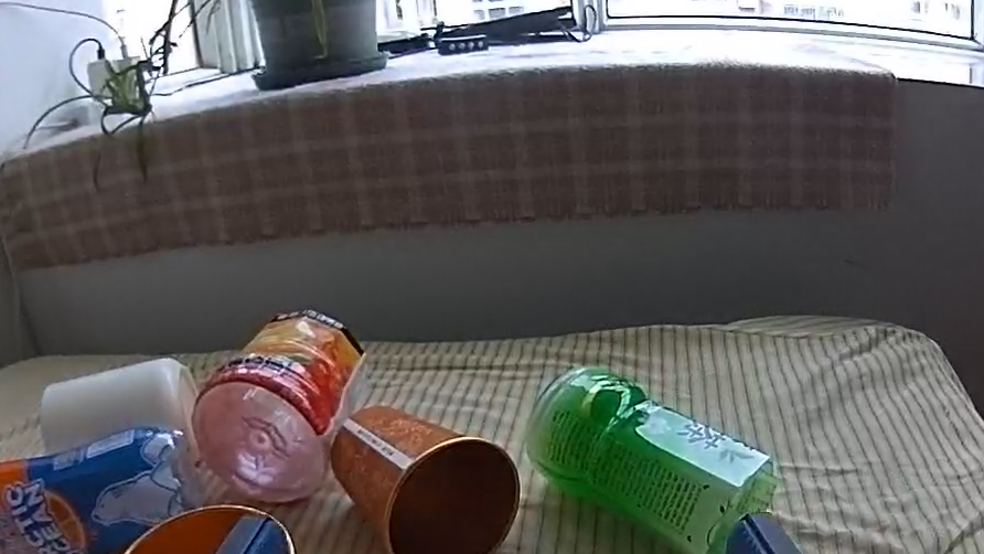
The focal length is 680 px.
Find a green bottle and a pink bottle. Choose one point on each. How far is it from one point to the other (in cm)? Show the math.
Green bottle: pixel (649, 467), depth ≈ 29.5 cm
Pink bottle: pixel (274, 417), depth ≈ 33.8 cm
Difference across the image ≈ 18.5 cm
Depth difference = 33.8 - 29.5 = 4.3 cm
Total distance = √(difference across the image² + depth difference²) = √(18.5² + 4.3²) = 19.0 cm
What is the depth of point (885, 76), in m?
0.494
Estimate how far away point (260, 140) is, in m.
0.561
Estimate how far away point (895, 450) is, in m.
0.346
